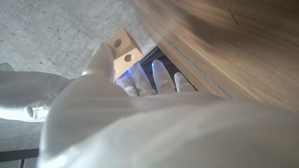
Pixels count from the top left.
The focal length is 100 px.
the block at column 122, row 49 or the spot at pixel column 27, row 57 nearer to camera
Options: the spot at pixel column 27, row 57 | the block at column 122, row 49
Answer:
the block at column 122, row 49
From the camera's point of view, is the spot at pixel column 192, row 82 more than 20 cm away?
Options: No | Yes
Answer:
Yes
Determine whether the spot at pixel column 174, row 50 is positioned at a distance of less than 70 cm from the camera.
Options: Yes | No
Answer:
Yes
quick q: the spot at pixel column 215, row 62 farther from cam than the spot at pixel column 42, row 29?
Options: No | Yes
Answer:
No
Does the spot at pixel column 185, row 43 or the spot at pixel column 239, row 32 sit farther from the camera?
Options: the spot at pixel column 185, row 43 | the spot at pixel column 239, row 32
Answer:
the spot at pixel column 185, row 43
How far is the spot at pixel column 192, row 82 away from the block at column 122, row 49?
Options: 43.9 cm | 95.3 cm | 20.2 cm | 207.1 cm
Answer:
43.9 cm
